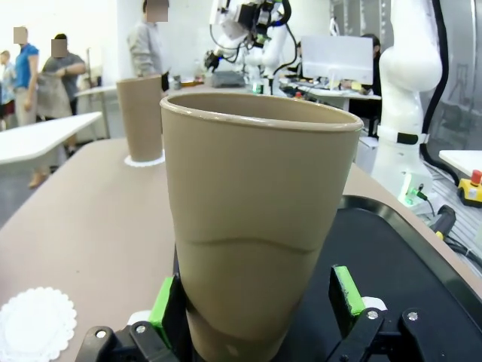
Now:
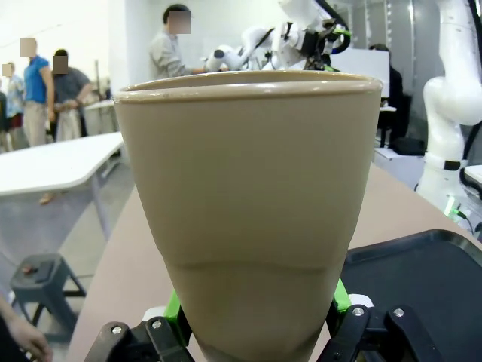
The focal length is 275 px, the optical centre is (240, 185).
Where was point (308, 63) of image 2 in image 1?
[250, 36]
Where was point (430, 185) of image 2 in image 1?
[383, 161]
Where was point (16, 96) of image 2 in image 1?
[10, 83]
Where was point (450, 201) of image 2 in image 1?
[407, 180]
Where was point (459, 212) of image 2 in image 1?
[419, 193]
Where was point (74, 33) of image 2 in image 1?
[68, 22]
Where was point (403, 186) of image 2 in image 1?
hidden
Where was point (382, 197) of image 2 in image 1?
hidden
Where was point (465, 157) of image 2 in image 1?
[424, 131]
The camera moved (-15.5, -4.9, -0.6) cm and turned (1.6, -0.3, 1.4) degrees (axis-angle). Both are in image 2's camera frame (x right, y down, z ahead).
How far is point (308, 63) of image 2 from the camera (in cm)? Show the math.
Match in image 1: (250, 36)
Lens distortion: too large to triangulate
Estimated depth ≈ 63.8 cm
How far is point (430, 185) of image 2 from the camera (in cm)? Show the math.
Match in image 1: (383, 161)
Lens distortion: too large to triangulate
Estimated depth ≈ 60.9 cm
